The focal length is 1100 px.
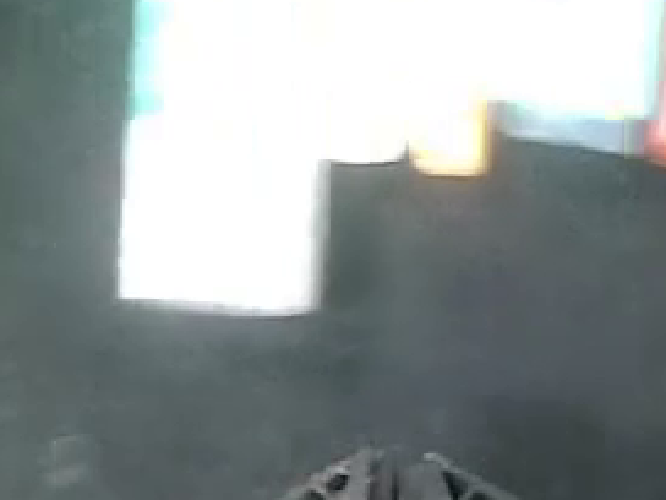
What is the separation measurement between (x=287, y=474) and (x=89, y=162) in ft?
0.165

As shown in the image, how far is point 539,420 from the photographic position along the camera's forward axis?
0.150m

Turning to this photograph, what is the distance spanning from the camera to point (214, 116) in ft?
0.505

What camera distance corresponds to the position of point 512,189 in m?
0.151

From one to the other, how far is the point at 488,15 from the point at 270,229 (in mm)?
41

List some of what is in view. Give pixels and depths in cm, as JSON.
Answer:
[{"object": "white stick", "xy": [221, 136], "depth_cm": 15.4}]

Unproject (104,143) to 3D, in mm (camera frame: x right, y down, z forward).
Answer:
(-31, -14, 160)

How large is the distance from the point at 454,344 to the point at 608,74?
1.66 inches

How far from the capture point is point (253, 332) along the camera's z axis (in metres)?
0.156

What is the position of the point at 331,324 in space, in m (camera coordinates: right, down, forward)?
(0.000, 0.010, 0.154)

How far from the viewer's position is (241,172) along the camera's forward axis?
153 mm

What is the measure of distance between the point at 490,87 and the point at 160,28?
45mm

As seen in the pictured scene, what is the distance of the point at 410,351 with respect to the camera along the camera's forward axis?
15.4 cm

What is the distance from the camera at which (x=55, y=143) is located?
16.1 cm

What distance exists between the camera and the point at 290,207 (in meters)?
0.153
